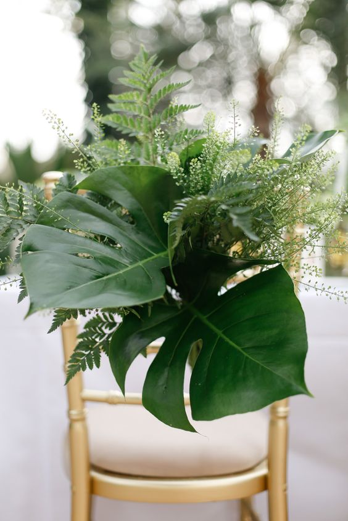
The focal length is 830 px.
nearer the camera, the beige seat cushion @ [174, 446] or the fern frond @ [145, 104] ... The fern frond
the monstera leaf @ [227, 349] range from camera ... 1.21 meters
extra depth of the surface at [43, 352] over the surface at [110, 148] ... 0.59 meters
